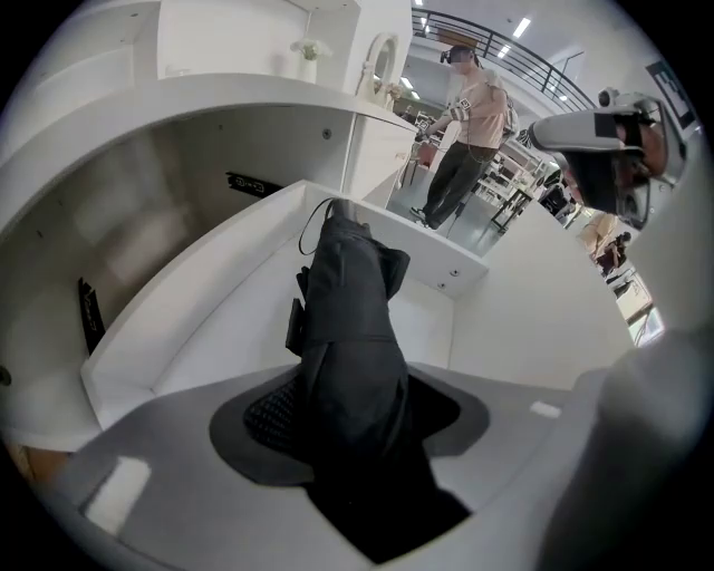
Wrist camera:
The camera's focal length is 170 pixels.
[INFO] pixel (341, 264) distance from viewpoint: 4 in
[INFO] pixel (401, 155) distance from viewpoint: 17 in
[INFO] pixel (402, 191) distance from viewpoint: 79 in
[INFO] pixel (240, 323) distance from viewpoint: 7 in
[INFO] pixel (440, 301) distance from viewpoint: 10 in
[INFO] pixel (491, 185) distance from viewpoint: 115 in
